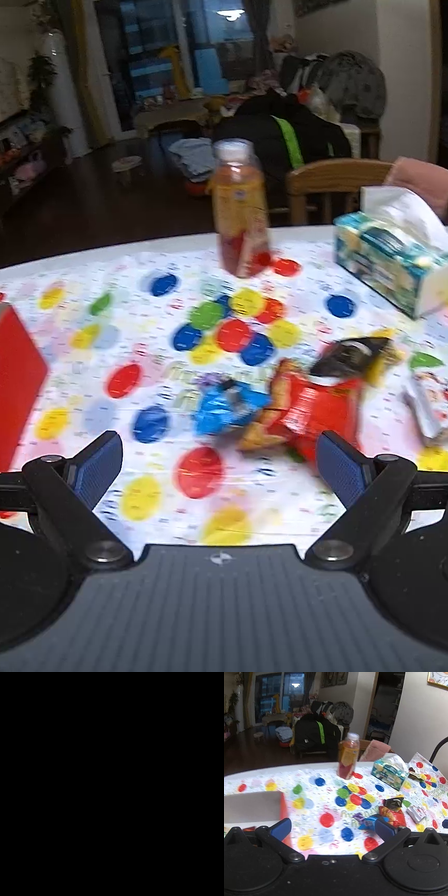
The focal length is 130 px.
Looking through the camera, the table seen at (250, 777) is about 0.461 m away.
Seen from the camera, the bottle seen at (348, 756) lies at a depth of 0.473 m.
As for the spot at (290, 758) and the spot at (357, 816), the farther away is the spot at (290, 758).
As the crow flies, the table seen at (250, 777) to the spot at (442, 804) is 0.908 m.
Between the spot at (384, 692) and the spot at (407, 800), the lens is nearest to the spot at (407, 800).
